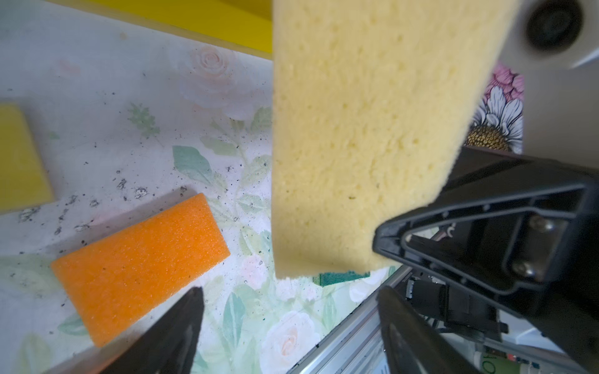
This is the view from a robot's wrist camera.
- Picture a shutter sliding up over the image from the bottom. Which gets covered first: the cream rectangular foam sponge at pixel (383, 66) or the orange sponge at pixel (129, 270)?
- the orange sponge
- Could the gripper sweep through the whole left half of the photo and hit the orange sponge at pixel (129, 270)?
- yes
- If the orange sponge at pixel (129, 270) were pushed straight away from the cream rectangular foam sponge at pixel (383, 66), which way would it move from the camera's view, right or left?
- left
